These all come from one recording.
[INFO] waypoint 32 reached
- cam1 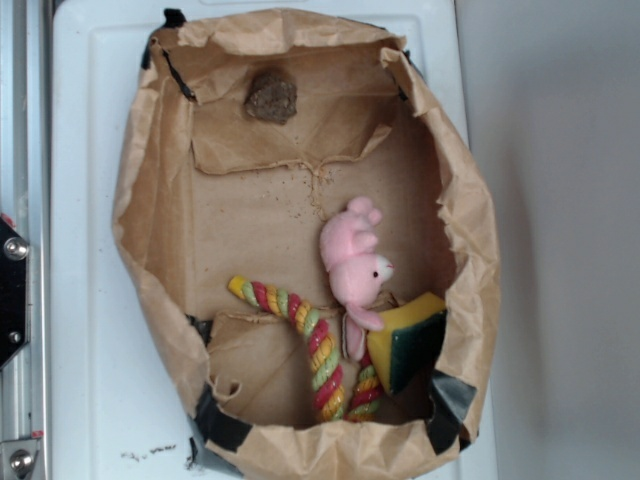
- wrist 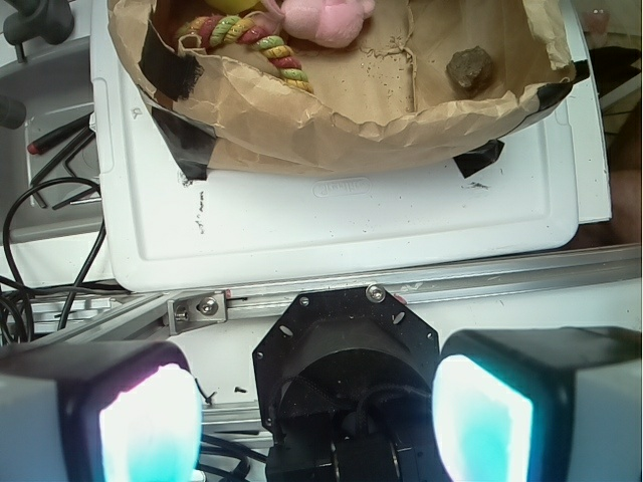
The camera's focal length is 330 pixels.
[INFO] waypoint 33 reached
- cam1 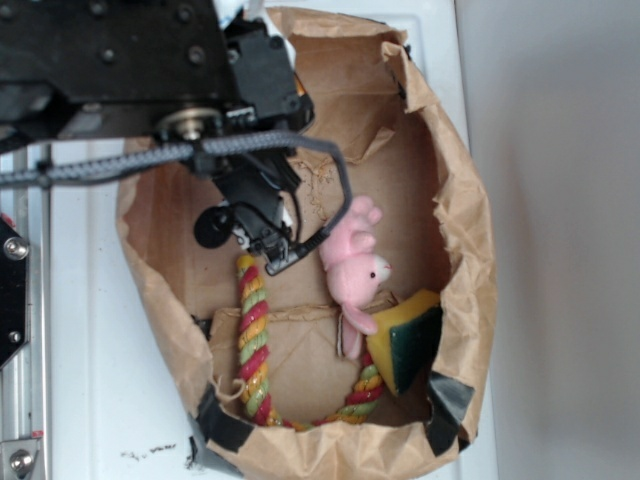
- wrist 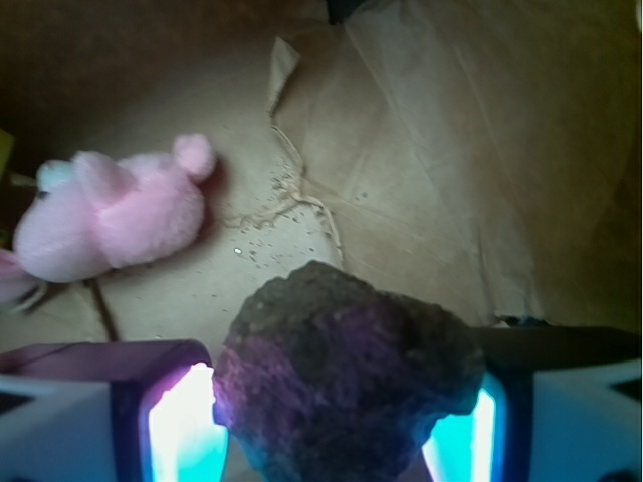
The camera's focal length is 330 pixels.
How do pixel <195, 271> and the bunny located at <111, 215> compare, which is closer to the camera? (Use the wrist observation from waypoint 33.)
The bunny located at <111, 215>
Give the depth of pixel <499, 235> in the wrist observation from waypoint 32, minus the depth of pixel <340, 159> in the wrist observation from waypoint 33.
13.6 cm
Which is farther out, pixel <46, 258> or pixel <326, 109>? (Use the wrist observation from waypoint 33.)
Pixel <326, 109>
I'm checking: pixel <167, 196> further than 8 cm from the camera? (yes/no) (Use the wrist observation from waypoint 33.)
Yes
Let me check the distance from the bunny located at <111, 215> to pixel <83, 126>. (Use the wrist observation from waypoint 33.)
7.3 cm
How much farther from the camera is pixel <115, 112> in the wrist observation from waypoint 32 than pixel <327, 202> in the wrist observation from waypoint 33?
14.1 cm
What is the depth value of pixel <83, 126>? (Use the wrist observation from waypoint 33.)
14.9 cm
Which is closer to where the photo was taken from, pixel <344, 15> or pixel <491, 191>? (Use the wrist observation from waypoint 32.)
Pixel <344, 15>
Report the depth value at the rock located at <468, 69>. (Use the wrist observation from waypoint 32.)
26.1 cm
